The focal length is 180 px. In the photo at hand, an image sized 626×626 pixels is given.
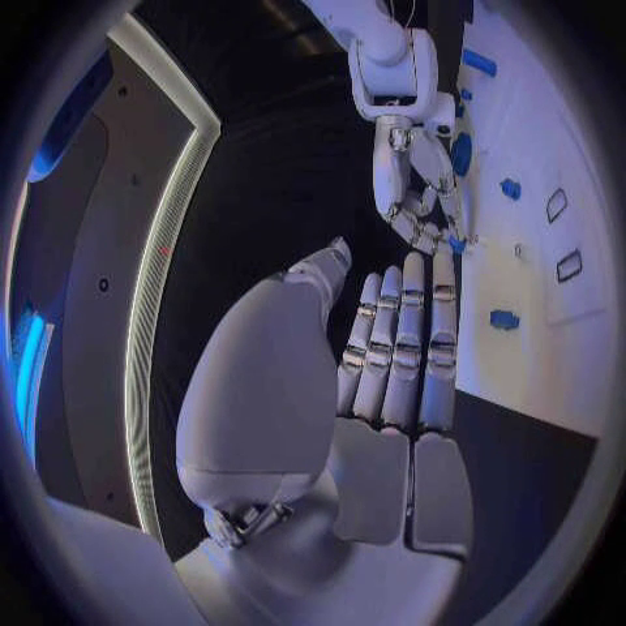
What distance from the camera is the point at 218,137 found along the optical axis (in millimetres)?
1135

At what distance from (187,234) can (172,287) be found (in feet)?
1.026

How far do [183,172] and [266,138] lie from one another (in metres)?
0.830

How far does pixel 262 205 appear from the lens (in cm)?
76.8

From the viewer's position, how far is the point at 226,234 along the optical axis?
0.828m

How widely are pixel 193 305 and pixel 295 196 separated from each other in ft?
2.339

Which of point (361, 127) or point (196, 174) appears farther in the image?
point (196, 174)

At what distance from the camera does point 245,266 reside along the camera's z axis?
2.435 feet

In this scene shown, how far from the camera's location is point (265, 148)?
84.9cm

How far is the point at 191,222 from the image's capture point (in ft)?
3.280

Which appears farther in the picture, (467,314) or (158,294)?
(158,294)

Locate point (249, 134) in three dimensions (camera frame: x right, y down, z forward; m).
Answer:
(-0.463, -1.003, 0.943)

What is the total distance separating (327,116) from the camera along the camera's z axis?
73.0cm

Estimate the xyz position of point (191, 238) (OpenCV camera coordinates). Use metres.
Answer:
(-0.828, -0.405, 0.961)

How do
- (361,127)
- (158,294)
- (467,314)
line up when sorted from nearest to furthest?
(467,314) → (361,127) → (158,294)

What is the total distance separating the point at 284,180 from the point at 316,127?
1.068 ft

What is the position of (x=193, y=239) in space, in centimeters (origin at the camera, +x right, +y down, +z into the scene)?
(-79.1, -38.8, 94.6)

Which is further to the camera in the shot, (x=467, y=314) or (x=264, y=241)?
(x=264, y=241)

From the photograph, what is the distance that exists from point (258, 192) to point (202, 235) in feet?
1.417

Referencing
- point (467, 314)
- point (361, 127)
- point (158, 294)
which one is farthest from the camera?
point (158, 294)

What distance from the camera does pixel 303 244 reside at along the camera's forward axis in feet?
2.152

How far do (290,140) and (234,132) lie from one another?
698 mm

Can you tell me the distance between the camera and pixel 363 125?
2.169 feet
